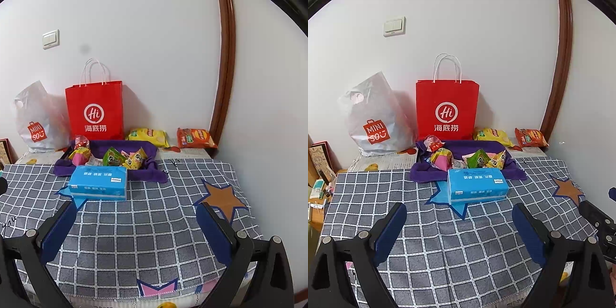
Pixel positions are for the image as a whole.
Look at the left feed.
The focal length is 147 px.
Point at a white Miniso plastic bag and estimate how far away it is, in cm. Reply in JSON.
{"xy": [39, 120], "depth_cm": 48.8}
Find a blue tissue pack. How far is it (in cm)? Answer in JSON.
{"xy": [98, 182], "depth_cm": 36.0}
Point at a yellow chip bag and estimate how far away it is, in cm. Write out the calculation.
Position in the image: (148, 136)
Edges: (127, 134), (167, 139)
Apparent size = sqrt((167 - 127)^2 + (139 - 134)^2) = 40 px
Real size ≈ 17.7 cm
Distance = focal length * real size / apparent size = 147 * 17.7 / 40 = 65.0 cm
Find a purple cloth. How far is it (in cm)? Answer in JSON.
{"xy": [152, 175], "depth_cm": 44.0}
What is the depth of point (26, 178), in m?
0.43
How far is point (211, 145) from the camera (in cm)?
63.3
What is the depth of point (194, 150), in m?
0.63
